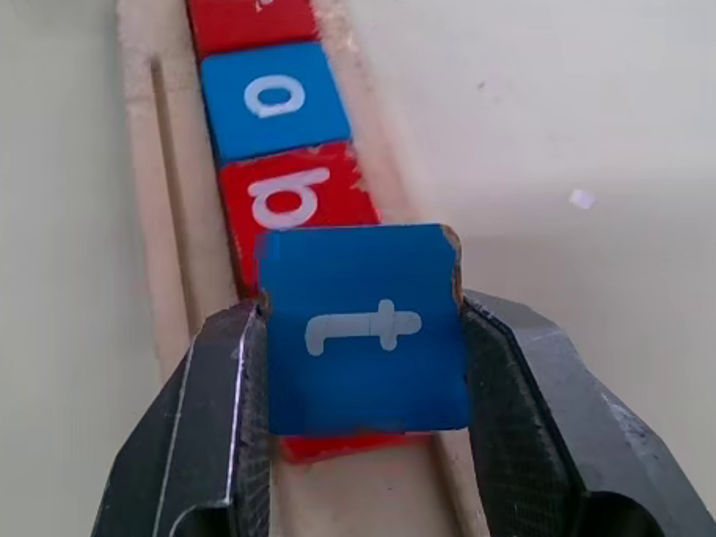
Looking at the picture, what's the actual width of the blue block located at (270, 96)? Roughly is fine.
Around 32 mm

